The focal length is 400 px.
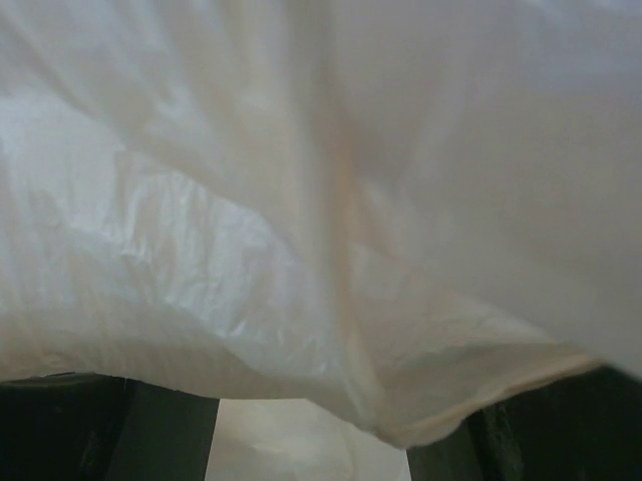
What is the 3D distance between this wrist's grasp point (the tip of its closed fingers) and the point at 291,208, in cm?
4.2

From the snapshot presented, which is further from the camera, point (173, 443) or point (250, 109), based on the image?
point (250, 109)

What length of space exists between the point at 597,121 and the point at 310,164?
0.123 m

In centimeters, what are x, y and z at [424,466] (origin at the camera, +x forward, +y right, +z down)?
(8.1, 2.1, 4.6)

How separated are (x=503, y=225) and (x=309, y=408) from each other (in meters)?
0.148

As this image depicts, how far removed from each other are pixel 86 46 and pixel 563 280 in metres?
0.246

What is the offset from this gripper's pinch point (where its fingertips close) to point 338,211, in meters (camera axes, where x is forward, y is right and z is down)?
(0.024, 0.013, -0.033)

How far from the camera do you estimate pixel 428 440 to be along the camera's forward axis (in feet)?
0.252

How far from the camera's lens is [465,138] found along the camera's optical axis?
181mm

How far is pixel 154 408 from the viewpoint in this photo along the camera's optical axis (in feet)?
0.241

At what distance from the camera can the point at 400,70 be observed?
0.183m

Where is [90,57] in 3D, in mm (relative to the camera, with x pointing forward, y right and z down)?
(187, -112, -89)

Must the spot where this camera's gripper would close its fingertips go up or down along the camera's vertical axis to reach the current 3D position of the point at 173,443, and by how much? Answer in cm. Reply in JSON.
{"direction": "down", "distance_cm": 2.3}

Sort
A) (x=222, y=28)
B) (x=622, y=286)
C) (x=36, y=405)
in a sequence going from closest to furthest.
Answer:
(x=36, y=405) → (x=622, y=286) → (x=222, y=28)

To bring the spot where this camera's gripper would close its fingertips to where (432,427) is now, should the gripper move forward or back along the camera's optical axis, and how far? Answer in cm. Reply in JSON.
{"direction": "back", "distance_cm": 7.6}

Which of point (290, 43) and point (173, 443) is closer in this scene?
point (173, 443)

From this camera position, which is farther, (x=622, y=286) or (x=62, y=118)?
(x=62, y=118)

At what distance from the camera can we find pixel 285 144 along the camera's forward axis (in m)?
0.181

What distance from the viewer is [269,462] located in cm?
24.8

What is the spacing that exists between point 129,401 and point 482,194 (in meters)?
0.163

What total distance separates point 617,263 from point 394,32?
141mm

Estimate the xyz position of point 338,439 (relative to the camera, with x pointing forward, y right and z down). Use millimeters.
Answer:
(227, 9, 114)

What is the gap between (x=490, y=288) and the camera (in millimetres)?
174

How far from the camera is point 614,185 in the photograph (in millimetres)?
163

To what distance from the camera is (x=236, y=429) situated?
10.04 inches

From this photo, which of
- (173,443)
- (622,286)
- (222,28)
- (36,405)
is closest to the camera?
(36,405)

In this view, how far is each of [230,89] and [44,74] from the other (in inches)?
3.55
